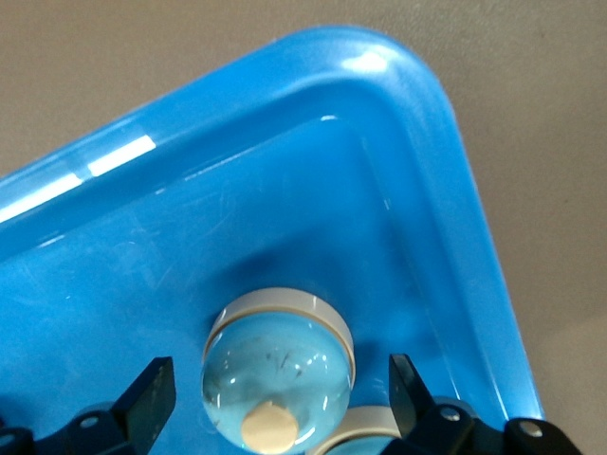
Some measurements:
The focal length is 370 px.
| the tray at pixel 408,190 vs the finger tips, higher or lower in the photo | higher |
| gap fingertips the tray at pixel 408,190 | 9.4 cm |
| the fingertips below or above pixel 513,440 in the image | above |
